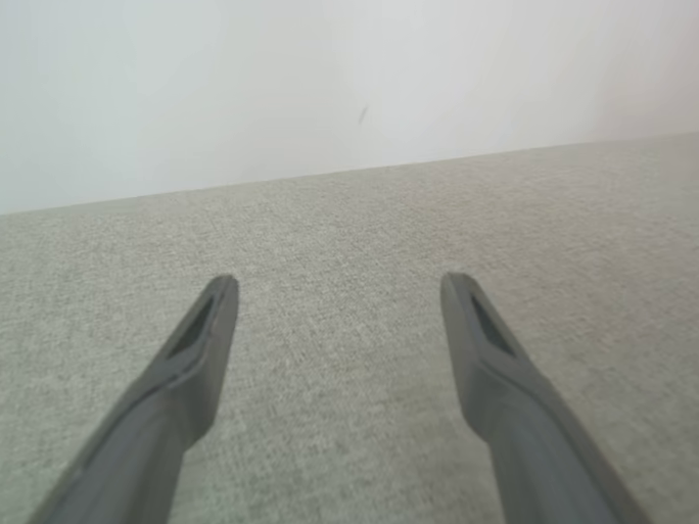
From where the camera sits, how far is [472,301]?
10.0 centimetres

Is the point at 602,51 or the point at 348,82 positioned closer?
the point at 348,82

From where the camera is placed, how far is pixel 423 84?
51.9cm

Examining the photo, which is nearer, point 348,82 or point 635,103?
point 348,82

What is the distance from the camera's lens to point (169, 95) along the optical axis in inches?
16.67

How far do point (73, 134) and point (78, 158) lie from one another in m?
0.021

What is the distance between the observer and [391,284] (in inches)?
10.25

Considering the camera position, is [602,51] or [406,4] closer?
[406,4]

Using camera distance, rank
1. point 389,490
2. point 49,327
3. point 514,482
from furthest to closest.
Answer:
1. point 49,327
2. point 389,490
3. point 514,482

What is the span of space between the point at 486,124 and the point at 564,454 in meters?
0.557

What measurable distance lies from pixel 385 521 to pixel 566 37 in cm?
58.5

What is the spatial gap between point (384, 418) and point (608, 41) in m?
0.597

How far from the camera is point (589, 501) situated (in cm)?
6.1

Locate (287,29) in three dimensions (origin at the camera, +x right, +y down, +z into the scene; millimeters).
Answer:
(-55, -206, 439)

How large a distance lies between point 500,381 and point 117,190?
44.0cm

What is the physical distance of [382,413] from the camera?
17.7 cm

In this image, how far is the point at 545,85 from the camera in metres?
0.583

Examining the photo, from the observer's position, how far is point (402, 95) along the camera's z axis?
51.6cm

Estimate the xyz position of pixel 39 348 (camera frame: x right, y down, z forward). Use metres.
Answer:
(-0.136, 0.038, 0.211)

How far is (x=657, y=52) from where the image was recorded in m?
0.629

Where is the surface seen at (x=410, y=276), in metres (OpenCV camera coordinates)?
(0.032, 0.007, 0.268)

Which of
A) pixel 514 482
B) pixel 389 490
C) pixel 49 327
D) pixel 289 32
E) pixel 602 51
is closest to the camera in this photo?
pixel 514 482

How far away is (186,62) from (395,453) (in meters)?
0.378
